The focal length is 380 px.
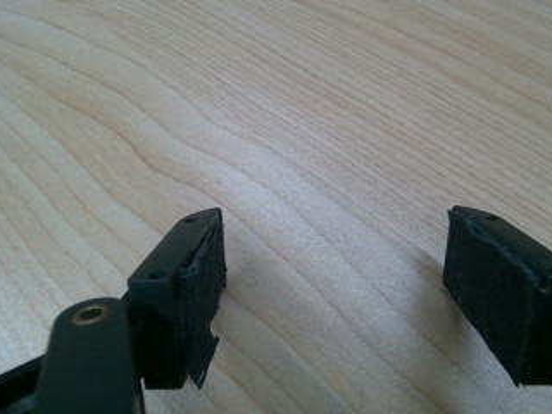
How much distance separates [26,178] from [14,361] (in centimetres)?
6.0

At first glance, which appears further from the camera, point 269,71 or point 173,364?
point 269,71

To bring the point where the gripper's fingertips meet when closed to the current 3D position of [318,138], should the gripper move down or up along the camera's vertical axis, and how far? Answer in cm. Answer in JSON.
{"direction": "up", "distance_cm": 3.3}

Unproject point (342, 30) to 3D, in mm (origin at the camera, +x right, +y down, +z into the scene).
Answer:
(30, -79, 164)

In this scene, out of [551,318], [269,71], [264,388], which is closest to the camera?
[551,318]

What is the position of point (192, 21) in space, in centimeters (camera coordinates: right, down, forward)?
(-3.7, -8.3, 17.1)

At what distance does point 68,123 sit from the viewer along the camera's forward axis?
0.14m

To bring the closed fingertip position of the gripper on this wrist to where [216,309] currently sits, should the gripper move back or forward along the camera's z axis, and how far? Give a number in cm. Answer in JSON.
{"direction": "back", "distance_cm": 1.8}

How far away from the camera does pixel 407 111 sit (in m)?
0.14

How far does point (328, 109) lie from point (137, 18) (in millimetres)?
101

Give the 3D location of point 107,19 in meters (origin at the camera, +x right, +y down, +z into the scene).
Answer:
(-0.075, -0.084, 0.173)

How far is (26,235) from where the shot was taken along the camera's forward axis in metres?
0.12

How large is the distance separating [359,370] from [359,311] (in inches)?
0.60

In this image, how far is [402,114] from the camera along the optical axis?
5.43 inches

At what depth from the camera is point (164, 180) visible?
0.420 feet

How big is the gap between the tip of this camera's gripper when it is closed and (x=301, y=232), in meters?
0.01

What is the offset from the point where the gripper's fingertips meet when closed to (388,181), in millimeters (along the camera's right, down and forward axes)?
(21, -17, 12)

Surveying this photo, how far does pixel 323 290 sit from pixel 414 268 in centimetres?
2.8

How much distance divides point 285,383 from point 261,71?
116mm

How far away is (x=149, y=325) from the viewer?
0.07 m

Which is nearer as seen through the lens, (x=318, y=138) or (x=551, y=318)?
(x=551, y=318)

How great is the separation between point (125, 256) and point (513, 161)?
13.2 centimetres

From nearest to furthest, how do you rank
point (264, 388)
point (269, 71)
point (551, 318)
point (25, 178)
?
1. point (551, 318)
2. point (264, 388)
3. point (25, 178)
4. point (269, 71)

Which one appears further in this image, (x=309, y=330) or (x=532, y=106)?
(x=532, y=106)

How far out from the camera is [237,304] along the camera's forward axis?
0.10m

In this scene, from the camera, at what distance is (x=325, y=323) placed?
10.1 cm

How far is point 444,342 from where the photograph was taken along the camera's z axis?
97 millimetres
